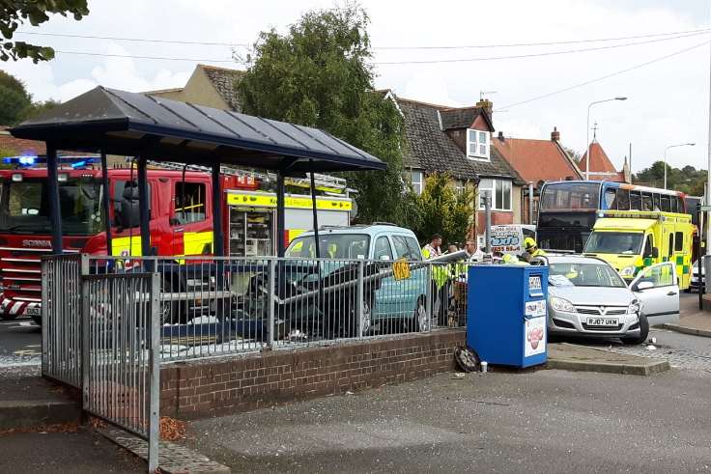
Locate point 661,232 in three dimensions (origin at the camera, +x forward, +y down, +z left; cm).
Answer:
(2677, -15, -934)

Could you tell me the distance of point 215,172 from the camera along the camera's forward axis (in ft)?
34.7

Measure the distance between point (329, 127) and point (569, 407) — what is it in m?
18.4

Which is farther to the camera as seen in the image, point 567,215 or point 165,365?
point 567,215

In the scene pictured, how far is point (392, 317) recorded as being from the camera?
10.8 m

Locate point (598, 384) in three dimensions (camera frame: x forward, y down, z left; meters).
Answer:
(10.83, 1.83, -3.00)

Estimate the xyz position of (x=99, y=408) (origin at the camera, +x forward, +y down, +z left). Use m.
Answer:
(6.82, 1.34, 1.99)

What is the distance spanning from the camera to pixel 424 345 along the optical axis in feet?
35.9

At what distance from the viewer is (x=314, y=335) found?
9477 mm

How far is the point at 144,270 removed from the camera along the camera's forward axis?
24.5ft

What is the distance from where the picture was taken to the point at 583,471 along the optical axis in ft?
22.0

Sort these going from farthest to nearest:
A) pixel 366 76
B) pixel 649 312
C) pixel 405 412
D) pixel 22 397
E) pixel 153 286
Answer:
1. pixel 366 76
2. pixel 649 312
3. pixel 405 412
4. pixel 22 397
5. pixel 153 286

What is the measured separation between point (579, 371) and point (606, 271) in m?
5.49

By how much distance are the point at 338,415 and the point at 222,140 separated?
120 inches

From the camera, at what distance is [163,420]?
24.5 ft

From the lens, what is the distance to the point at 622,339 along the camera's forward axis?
52.3ft

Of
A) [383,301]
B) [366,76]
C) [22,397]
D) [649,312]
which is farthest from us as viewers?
[366,76]

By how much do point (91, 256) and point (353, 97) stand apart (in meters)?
20.7

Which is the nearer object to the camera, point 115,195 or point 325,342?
point 325,342

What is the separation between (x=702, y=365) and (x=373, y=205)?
1648cm

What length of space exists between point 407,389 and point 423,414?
144 centimetres

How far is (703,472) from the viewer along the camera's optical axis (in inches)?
267

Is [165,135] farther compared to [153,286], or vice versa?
[165,135]
